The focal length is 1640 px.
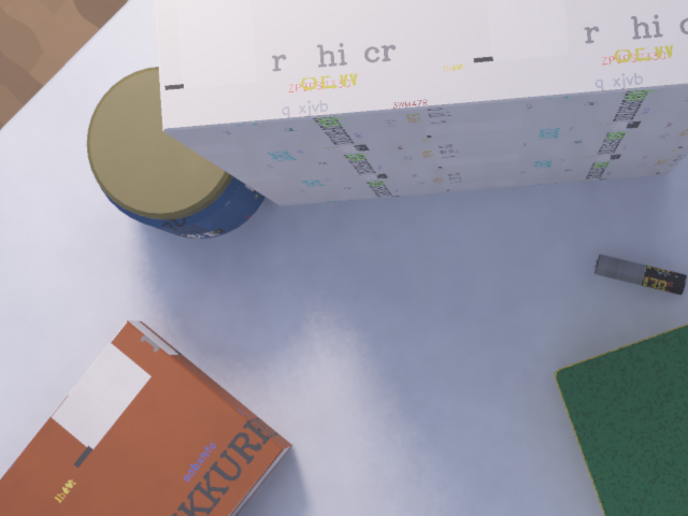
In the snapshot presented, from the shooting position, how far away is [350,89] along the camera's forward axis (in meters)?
0.542

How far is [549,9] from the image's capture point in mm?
537

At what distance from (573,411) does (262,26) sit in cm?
30.8

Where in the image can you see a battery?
[640,274]

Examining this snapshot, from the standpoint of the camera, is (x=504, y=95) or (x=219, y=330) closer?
(x=504, y=95)

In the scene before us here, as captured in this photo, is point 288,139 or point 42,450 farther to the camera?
point 42,450

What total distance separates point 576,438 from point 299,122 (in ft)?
1.021

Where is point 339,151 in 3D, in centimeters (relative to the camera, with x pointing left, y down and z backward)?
(0.2, -4.1, -63.3)

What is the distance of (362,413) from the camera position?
82.5 cm

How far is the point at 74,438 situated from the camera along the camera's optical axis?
80.3 centimetres

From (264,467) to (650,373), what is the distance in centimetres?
19.0

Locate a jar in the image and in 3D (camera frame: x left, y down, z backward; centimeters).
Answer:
[160, 167], at (8.3, -4.1, -73.7)

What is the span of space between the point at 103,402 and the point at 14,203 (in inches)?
4.78

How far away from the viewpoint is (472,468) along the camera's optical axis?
0.818 m

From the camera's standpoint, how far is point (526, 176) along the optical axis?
778 mm

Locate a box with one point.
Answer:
[445, 90]

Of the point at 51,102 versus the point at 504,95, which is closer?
the point at 504,95

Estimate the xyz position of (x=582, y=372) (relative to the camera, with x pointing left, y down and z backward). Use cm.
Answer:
(-11.3, 5.5, -77.8)

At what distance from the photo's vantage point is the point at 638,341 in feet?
2.638

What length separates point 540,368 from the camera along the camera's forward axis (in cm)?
81.7
